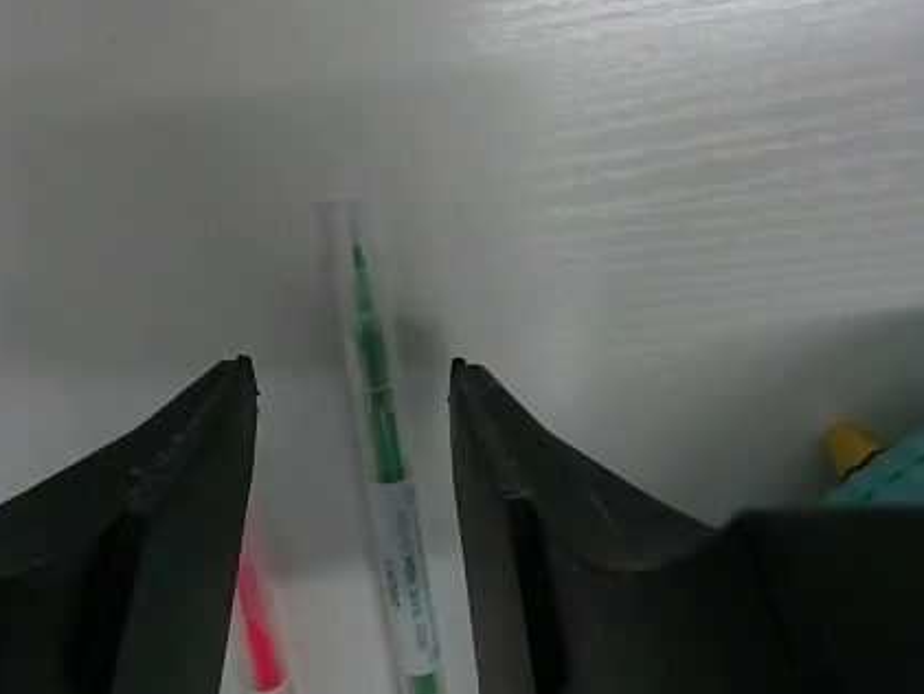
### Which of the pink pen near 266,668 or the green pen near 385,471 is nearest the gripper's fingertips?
the green pen

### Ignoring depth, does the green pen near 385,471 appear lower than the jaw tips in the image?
yes

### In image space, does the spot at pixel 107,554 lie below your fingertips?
yes

